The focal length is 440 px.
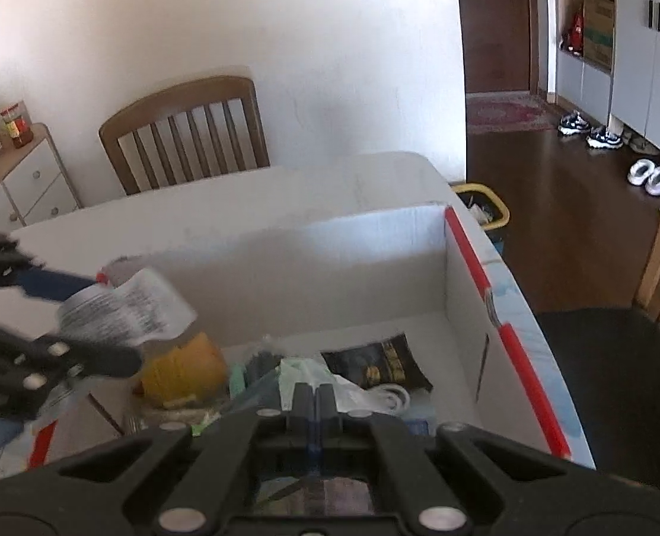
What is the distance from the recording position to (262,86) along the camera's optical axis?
45.44 inches

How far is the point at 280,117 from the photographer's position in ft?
3.985

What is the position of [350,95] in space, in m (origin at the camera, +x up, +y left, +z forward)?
(0.490, -0.059, 1.189)

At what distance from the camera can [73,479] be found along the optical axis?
0.191ft

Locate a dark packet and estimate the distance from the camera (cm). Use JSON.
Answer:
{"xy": [378, 368], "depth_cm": 30.2}

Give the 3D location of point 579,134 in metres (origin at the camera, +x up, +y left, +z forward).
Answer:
(0.781, -1.440, 2.183)

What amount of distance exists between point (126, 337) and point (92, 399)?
3.76 inches

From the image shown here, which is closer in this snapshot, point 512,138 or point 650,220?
point 650,220

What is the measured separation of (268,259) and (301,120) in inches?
39.03

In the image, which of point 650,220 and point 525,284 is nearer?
point 525,284

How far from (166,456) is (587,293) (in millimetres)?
1553

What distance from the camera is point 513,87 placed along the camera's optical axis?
2.705 metres

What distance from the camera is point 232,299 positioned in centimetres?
34.8

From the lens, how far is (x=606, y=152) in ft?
6.659

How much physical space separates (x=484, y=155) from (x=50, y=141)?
1.931m

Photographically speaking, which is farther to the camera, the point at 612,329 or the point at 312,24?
the point at 312,24

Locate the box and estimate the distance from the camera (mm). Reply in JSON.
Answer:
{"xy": [472, 264], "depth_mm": 267}

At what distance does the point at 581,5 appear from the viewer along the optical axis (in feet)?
6.646

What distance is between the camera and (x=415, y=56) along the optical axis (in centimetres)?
112.5

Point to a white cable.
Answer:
(389, 399)
